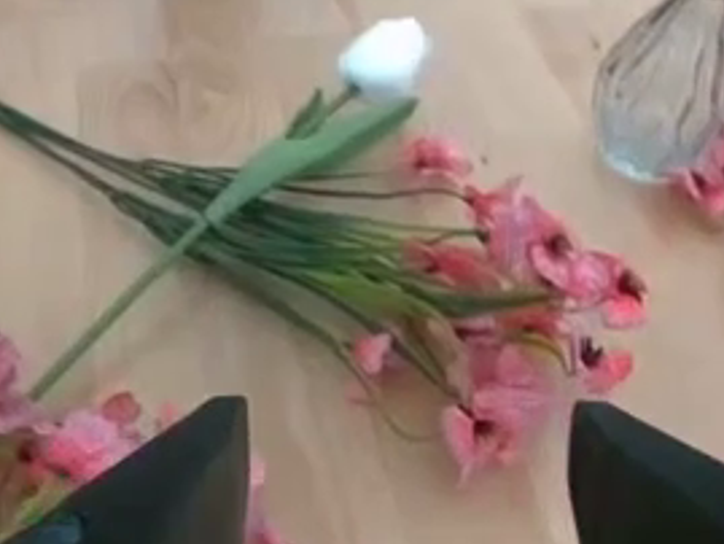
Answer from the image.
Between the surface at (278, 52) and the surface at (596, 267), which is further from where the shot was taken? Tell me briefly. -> The surface at (278, 52) is further.
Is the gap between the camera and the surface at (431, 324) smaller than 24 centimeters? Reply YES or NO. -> NO
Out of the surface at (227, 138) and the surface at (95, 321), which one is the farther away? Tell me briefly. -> It would be the surface at (227, 138).
